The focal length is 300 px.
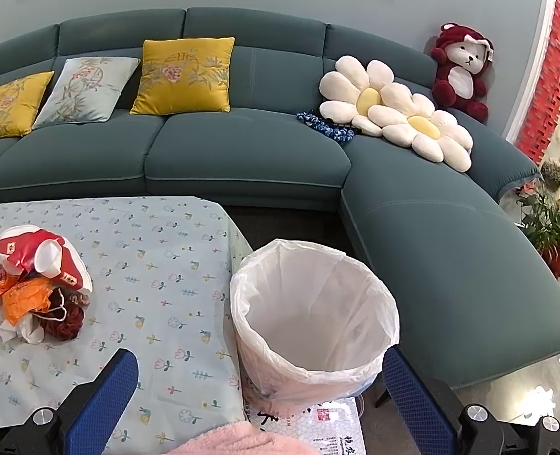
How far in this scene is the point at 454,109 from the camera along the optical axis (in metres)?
1.488

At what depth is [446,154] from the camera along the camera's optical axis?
1185 millimetres

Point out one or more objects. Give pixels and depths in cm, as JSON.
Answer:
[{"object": "printed mat", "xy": [334, 433], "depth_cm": 50.1}, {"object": "bin", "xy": [315, 315], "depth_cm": 58.6}]

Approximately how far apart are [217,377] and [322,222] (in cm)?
111.9

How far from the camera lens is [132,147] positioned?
0.940 metres

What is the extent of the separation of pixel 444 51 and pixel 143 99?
166.9cm

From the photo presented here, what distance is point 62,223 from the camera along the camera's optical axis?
20.08 inches

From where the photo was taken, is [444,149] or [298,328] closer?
[298,328]

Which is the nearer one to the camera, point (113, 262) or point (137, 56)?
point (113, 262)

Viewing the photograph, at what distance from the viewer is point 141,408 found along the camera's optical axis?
283 millimetres

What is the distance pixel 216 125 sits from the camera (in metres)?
1.079

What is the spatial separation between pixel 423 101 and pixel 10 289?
5.640 feet

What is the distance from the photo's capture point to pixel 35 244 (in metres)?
0.352

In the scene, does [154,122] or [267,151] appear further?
[154,122]

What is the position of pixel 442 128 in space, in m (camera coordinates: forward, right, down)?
(1.280, 0.789, -0.503)

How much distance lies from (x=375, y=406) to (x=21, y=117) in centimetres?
183.9

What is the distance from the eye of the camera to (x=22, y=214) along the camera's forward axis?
0.510 metres

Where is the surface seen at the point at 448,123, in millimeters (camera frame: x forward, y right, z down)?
(1292, 837, -541)
